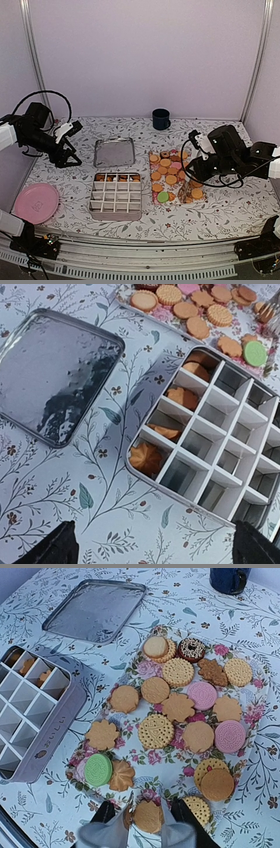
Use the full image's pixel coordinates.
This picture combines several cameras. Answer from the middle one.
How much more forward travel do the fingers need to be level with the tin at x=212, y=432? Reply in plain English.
The approach-axis offset between the TCP and the tin at x=212, y=432 is 16.9 cm.
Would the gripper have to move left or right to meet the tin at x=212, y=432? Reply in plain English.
To bring the tool in line with the tin at x=212, y=432, nudge it right.
